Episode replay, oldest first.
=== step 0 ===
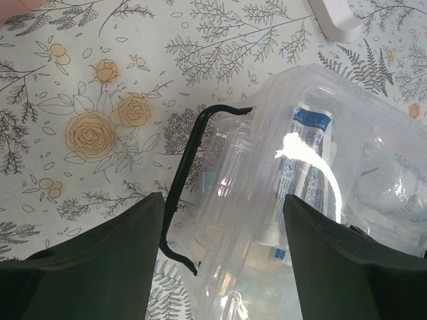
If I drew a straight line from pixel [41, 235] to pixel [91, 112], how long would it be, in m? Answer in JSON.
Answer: {"estimate_m": 0.107}
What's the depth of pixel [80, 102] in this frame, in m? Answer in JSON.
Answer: {"estimate_m": 0.241}
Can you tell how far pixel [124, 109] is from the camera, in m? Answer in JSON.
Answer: {"estimate_m": 0.252}
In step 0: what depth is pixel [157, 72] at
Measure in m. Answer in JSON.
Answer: {"estimate_m": 0.260}
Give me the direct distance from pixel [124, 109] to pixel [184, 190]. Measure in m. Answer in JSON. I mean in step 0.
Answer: {"estimate_m": 0.088}
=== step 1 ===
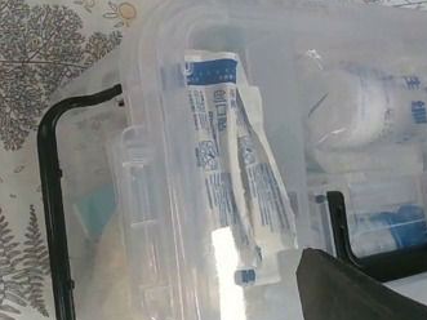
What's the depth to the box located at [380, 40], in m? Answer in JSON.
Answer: {"estimate_m": 0.264}
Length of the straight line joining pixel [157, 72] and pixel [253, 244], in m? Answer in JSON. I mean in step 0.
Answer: {"estimate_m": 0.179}
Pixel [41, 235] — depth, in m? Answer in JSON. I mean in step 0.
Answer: {"estimate_m": 0.233}
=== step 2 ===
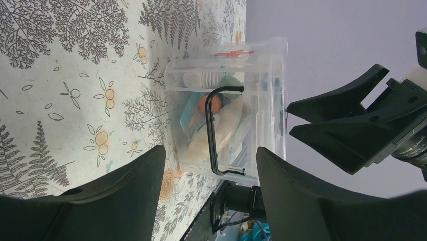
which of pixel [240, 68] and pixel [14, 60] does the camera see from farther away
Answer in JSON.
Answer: {"estimate": "pixel [240, 68]"}
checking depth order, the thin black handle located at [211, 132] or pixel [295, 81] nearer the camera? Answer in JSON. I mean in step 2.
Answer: {"estimate": "thin black handle located at [211, 132]"}
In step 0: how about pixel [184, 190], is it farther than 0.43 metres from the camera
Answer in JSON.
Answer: {"estimate": false}
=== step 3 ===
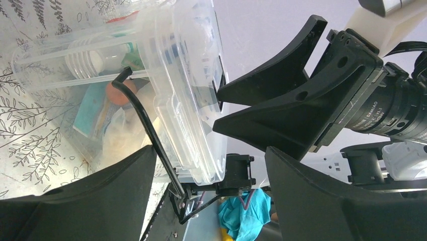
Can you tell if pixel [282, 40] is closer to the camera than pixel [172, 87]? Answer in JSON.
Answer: {"estimate": false}
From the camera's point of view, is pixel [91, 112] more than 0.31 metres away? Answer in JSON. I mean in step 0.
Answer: {"estimate": false}
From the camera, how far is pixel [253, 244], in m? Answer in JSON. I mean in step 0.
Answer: {"estimate_m": 0.153}
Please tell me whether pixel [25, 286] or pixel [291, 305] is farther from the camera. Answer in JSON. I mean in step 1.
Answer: {"estimate": "pixel [25, 286]"}
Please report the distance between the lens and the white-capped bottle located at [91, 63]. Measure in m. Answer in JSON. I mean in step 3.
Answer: {"estimate_m": 0.151}
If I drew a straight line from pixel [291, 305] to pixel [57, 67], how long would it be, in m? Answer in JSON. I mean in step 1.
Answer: {"estimate_m": 0.184}
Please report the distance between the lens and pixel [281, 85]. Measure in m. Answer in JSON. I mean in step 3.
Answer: {"estimate_m": 0.227}
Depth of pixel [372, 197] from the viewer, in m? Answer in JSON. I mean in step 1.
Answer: {"estimate_m": 0.244}
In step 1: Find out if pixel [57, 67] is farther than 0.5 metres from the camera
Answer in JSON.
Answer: {"estimate": false}
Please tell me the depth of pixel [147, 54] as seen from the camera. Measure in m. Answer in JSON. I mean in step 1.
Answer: {"estimate_m": 0.199}
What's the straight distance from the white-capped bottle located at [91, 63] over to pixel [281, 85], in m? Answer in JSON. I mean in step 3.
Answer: {"estimate_m": 0.175}
